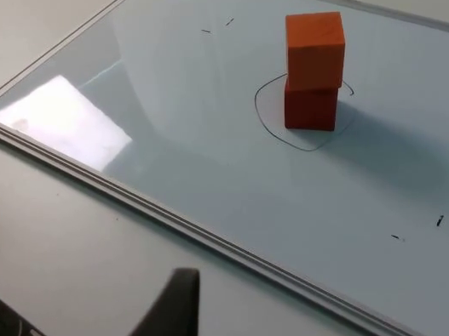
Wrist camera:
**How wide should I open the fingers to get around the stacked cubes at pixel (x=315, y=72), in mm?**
Around 49mm.

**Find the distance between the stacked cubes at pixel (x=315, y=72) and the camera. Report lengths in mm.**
Around 470mm.

